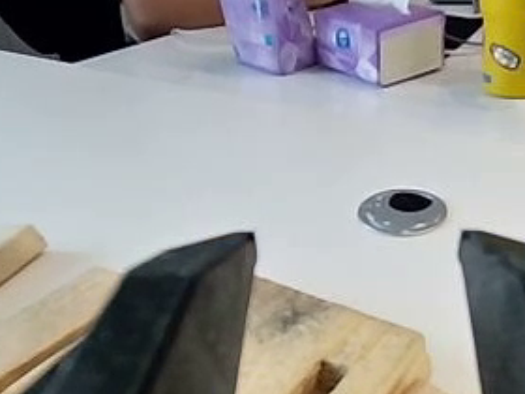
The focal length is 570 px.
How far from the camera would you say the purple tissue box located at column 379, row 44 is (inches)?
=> 22.5 inches
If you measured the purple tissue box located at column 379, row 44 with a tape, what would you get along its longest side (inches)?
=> 5.6 inches
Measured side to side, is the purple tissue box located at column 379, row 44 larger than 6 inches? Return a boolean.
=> false
